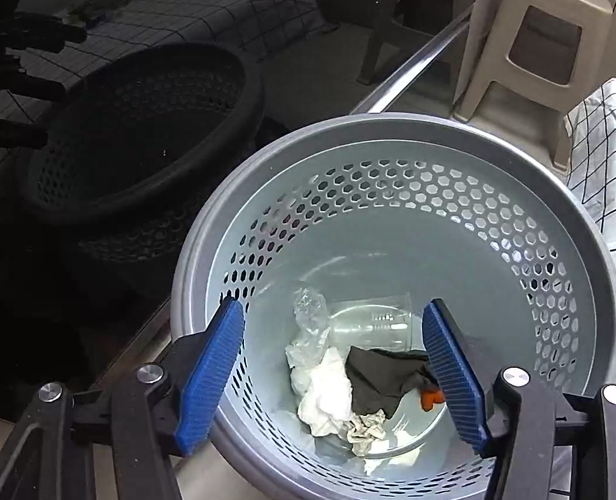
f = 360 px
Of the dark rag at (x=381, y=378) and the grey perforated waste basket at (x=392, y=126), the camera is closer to the grey perforated waste basket.
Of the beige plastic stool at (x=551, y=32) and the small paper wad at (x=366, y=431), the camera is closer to the small paper wad.
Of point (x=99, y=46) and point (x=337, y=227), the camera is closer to point (x=337, y=227).
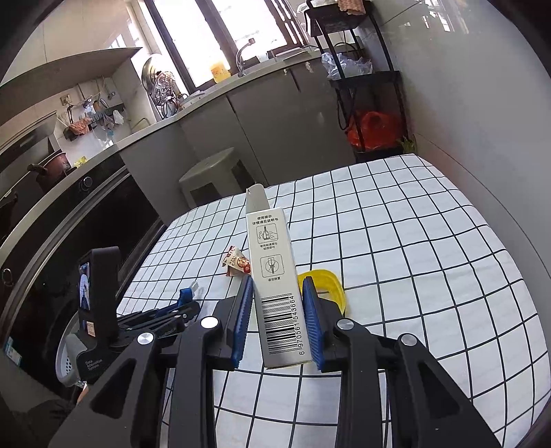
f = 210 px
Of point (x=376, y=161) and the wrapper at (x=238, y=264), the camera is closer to the wrapper at (x=238, y=264).
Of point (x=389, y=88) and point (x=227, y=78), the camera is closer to point (x=389, y=88).
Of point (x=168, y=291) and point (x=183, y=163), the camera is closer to point (x=168, y=291).
